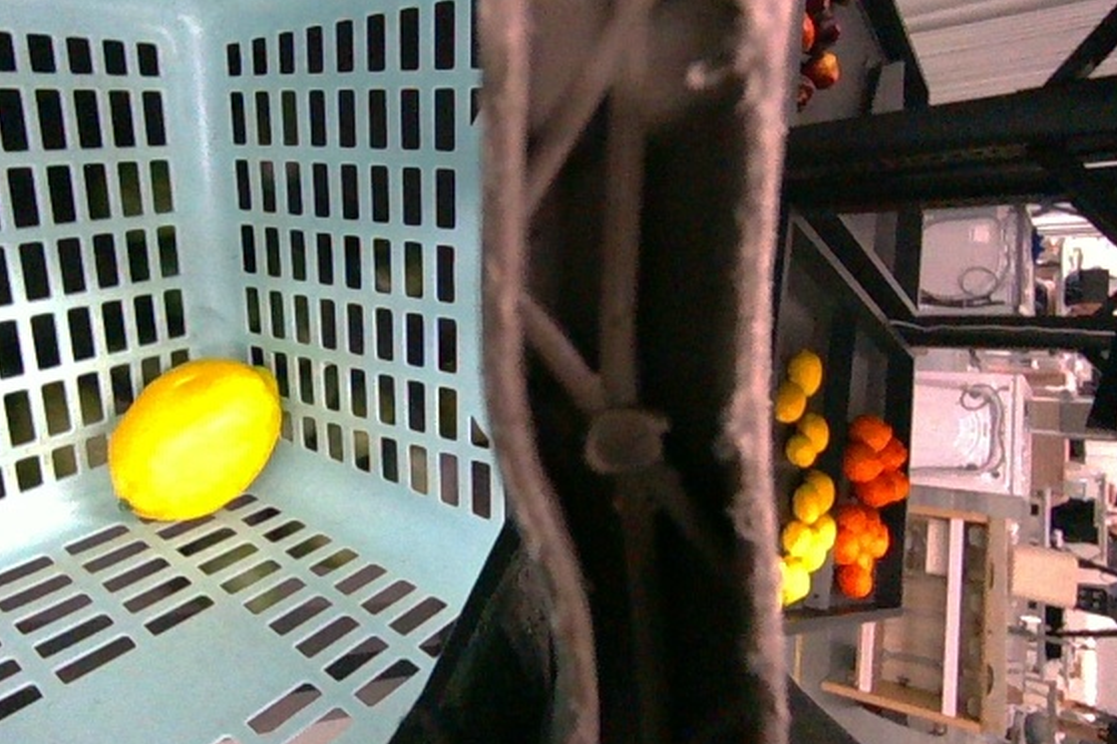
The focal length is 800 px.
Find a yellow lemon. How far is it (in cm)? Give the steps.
Location: (196, 437)
Opposite edges: (134, 512), (254, 368)
Size in the image = sqrt((254 - 134)^2 + (512 - 368)^2) = 187 px
Physical size ≈ 7.2 cm
Depth = focal length * physical size / size in the image = 800 * 7.2 / 187 = 30.8 cm
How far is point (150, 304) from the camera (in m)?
0.323
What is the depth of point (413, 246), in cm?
28.2
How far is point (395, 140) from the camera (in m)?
0.270
